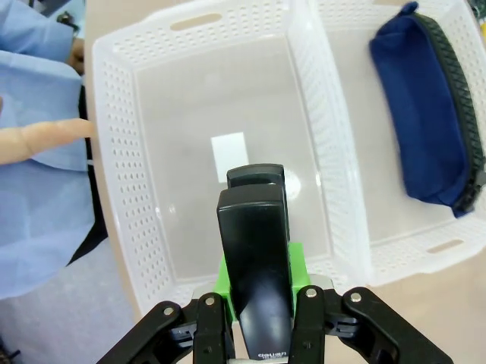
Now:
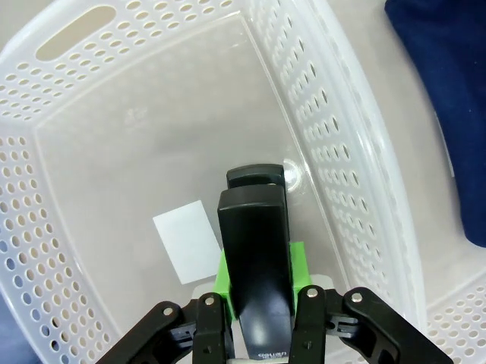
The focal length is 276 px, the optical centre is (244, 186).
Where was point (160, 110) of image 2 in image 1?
[228, 78]
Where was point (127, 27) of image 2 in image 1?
[223, 27]
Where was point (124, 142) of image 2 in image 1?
[201, 92]
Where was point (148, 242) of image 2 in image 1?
[202, 153]
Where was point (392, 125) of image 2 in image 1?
[361, 114]
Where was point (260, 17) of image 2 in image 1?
[294, 40]
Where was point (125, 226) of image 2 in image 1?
[189, 141]
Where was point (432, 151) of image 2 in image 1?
[385, 134]
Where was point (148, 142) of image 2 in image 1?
[217, 95]
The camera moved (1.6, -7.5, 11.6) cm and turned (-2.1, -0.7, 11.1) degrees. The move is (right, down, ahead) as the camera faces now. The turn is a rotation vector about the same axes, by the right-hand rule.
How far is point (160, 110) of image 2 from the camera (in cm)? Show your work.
In image 1: (228, 78)
Lens distortion: too large to triangulate
Depth by eye ~ 16.8 cm
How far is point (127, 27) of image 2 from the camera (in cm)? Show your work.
In image 1: (223, 27)
Lens distortion: too large to triangulate
Depth by eye ~ 13.1 cm
